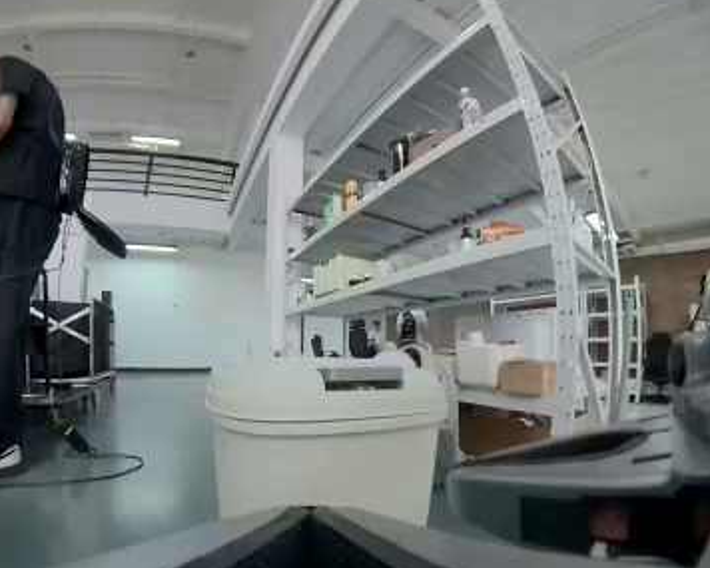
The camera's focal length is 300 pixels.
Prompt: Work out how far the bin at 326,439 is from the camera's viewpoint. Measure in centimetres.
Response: The camera is 17.9 centimetres from the bin at 326,439.

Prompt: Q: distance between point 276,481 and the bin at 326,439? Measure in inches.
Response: Straight line: 1.8 inches.

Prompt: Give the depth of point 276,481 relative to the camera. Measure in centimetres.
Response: 16.5 centimetres from the camera.

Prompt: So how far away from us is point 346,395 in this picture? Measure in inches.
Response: Roughly 7.5 inches.

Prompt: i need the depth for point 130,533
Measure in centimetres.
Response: 38.0 centimetres, roughly.

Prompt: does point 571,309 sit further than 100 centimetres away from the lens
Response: No.

